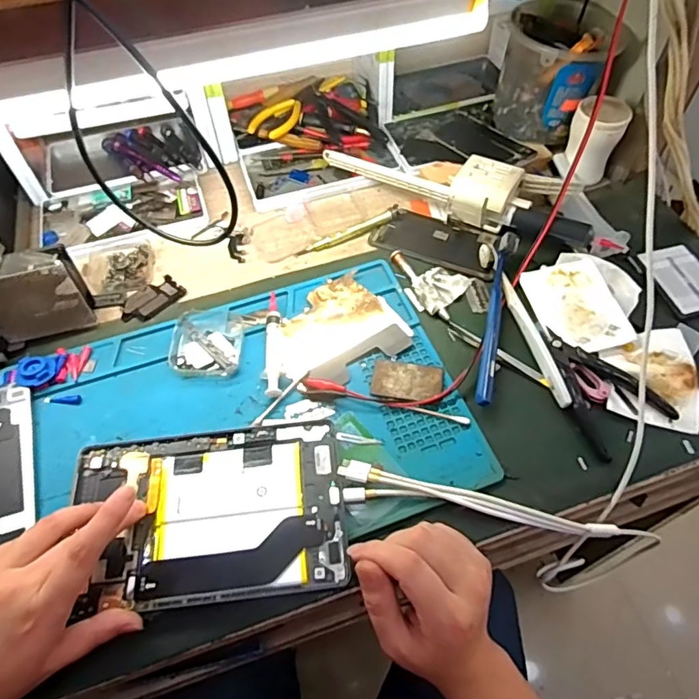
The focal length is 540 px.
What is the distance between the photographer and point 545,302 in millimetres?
518

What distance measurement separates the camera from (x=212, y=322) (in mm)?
508

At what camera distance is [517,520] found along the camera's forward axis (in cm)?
41.5

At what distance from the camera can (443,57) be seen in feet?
2.43

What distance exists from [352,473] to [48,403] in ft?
0.90

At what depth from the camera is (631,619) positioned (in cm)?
104.8

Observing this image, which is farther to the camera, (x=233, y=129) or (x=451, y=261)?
(x=233, y=129)

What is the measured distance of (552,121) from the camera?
609 millimetres

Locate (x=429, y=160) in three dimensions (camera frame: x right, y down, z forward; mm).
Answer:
(95, -226, 637)

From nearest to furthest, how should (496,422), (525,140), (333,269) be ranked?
(496,422) → (333,269) → (525,140)

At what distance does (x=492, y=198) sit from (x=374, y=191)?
5.76 inches

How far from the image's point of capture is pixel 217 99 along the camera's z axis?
589mm

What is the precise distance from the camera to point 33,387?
0.47 metres

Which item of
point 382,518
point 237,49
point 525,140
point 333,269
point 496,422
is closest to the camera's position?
point 237,49

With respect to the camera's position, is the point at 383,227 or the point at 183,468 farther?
the point at 383,227

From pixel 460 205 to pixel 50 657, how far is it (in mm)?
505

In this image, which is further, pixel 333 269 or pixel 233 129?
pixel 233 129

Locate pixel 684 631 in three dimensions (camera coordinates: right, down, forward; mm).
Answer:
(627, 527, 1035)

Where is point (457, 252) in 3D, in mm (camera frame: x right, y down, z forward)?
(116, -104, 572)

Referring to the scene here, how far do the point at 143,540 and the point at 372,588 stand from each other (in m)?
0.17

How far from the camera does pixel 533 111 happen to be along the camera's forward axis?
0.61m

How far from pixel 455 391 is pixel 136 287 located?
0.34m

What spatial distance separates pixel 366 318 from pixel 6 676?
0.36m
